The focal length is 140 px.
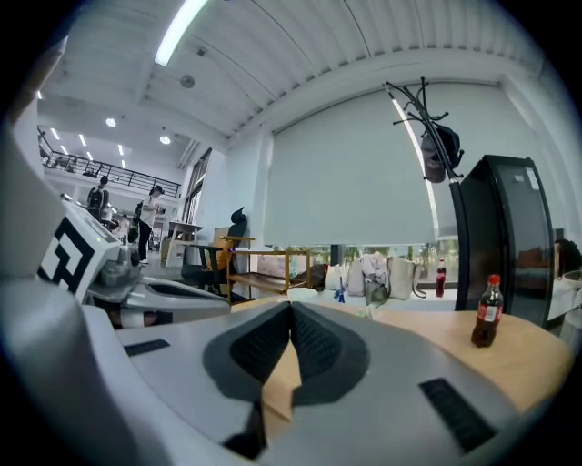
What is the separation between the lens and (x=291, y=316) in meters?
0.103

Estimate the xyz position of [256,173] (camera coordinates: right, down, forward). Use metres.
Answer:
(-0.503, -0.828, 1.757)

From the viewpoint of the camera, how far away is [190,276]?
1.032 meters

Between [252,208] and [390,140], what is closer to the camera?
[390,140]

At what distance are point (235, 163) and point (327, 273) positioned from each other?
2399mm

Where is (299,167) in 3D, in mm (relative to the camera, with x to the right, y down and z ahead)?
(74, -807, 1583)

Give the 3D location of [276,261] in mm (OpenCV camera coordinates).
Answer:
(-168, 281, 1356)

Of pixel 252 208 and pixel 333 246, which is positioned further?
pixel 252 208

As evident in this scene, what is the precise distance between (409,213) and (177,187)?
9.335 m

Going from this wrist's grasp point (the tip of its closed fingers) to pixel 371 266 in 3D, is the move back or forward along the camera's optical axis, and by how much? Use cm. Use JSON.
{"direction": "forward", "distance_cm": 73.4}

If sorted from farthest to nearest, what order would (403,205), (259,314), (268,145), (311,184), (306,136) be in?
1. (268,145)
2. (306,136)
3. (311,184)
4. (403,205)
5. (259,314)

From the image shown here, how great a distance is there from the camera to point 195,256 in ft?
7.168

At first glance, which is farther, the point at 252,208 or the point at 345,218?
the point at 252,208

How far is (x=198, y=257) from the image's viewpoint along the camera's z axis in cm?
217.2

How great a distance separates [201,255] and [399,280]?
6.583ft

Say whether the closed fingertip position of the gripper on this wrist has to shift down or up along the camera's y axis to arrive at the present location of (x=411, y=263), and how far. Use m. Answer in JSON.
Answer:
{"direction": "down", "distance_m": 0.141}

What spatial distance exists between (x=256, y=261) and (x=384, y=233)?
1.338m

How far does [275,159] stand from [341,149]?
982 millimetres

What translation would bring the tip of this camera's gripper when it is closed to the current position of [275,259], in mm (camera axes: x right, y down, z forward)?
(-171, 211, 1256)

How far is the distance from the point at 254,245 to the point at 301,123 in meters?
1.872

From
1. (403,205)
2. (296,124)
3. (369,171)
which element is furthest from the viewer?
(296,124)

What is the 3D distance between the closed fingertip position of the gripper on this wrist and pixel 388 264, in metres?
0.964

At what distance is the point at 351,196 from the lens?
1187 millimetres

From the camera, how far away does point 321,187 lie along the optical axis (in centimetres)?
137.9

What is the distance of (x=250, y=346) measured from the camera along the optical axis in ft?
0.209

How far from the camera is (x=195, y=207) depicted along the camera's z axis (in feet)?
14.331

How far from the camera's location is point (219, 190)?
94.83 inches
